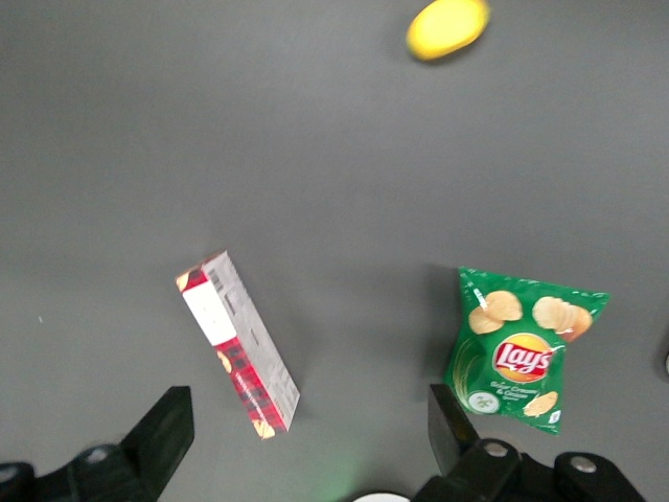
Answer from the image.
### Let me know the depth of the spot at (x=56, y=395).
62.2 centimeters

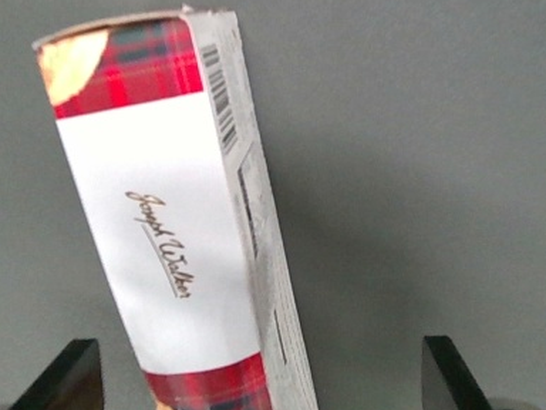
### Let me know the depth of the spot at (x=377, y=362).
22.8 centimeters

